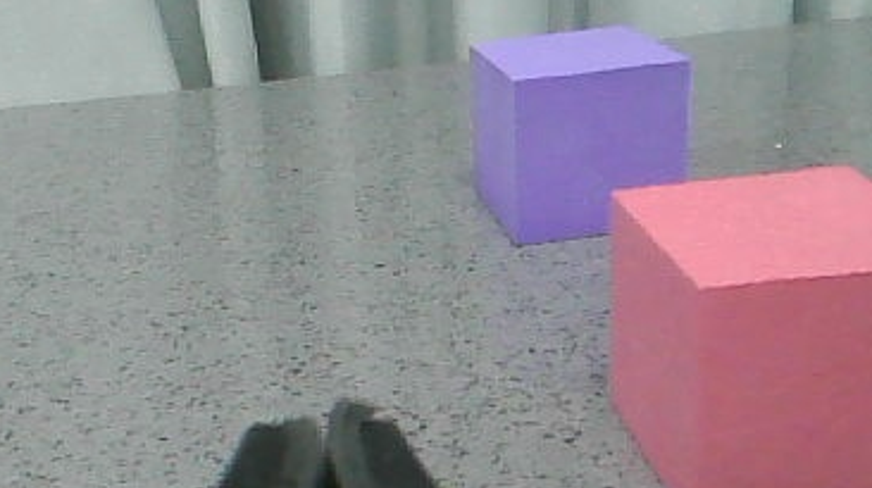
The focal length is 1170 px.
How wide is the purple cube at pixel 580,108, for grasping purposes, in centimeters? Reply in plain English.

The width across the purple cube at pixel 580,108 works out to 7.8 cm.

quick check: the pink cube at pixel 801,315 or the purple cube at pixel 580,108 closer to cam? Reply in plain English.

Of the pink cube at pixel 801,315 and the purple cube at pixel 580,108, the camera is closer to the pink cube.

